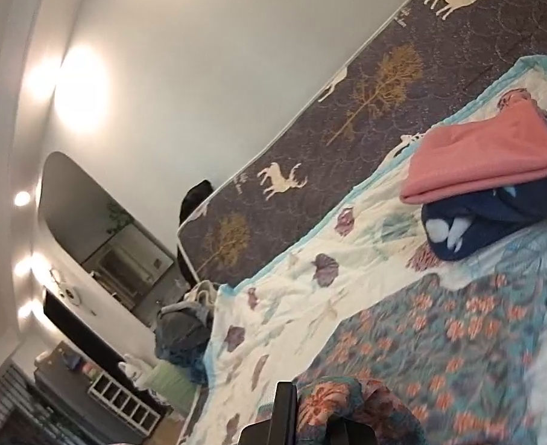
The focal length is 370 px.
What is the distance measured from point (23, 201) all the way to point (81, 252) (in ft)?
3.326

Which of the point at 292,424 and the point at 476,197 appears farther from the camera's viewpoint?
the point at 476,197

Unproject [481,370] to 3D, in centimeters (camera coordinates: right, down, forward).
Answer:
(16.1, 10.9, 23.9)

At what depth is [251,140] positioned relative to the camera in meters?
1.651

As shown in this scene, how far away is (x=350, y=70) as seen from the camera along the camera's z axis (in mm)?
1258

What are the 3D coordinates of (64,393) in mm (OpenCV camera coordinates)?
(-2628, 1913, 3680)

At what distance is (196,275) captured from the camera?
5.746 feet

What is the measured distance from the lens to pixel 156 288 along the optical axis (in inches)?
160.12

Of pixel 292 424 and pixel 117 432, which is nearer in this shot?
pixel 292 424

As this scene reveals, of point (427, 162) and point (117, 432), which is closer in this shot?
point (427, 162)

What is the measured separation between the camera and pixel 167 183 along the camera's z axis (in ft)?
6.489

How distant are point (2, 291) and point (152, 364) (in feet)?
6.719

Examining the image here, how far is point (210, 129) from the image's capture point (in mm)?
1710

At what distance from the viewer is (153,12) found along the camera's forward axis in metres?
1.524

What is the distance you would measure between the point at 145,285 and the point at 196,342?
2883 millimetres

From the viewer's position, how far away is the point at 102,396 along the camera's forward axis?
3.747 metres

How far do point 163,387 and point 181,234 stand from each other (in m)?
0.736

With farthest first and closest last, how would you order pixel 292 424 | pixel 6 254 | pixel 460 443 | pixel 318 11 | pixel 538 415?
1. pixel 6 254
2. pixel 318 11
3. pixel 460 443
4. pixel 538 415
5. pixel 292 424

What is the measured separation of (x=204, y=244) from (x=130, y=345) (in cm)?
212.0

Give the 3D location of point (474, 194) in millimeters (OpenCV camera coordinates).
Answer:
(208, -38, 351)

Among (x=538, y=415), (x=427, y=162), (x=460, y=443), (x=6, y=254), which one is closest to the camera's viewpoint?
(x=538, y=415)

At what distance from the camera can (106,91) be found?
6.069ft

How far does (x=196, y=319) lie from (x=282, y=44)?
1171 millimetres
